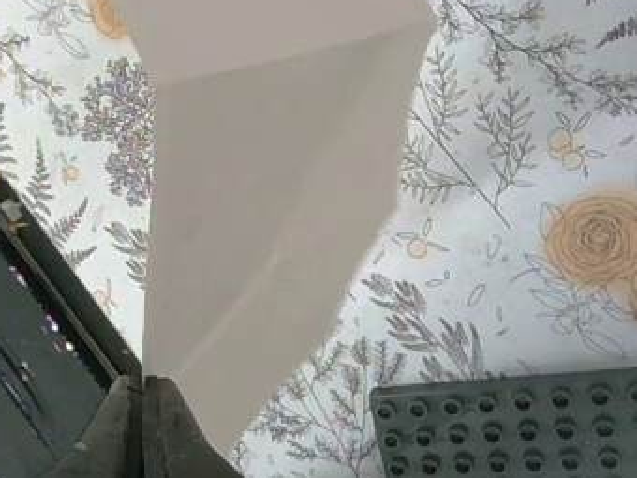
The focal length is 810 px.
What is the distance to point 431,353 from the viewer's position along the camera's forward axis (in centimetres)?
41.7

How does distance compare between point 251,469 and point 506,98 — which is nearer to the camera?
point 506,98

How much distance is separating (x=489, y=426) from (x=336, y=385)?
0.077 metres

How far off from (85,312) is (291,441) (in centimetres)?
14.2

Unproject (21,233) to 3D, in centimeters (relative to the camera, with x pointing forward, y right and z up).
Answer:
(47.4, -18.1, 0.4)

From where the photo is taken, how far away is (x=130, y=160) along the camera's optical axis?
42.6 centimetres

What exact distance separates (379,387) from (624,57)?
0.186 metres

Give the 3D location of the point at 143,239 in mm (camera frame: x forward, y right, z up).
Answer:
(437, -96, 0)

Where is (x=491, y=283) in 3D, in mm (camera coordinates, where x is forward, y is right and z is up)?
(402, 78, -22)

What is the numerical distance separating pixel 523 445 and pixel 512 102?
16.1 centimetres

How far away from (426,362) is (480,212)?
80 mm

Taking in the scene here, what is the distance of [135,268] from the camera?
1.454ft

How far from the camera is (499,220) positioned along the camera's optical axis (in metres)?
0.394

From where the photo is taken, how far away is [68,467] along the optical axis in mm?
89

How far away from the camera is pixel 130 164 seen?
0.427 m

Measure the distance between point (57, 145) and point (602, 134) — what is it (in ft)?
0.876

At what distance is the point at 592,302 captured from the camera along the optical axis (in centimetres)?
39.4

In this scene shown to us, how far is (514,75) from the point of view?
0.377 m

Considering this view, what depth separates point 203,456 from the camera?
0.319 feet
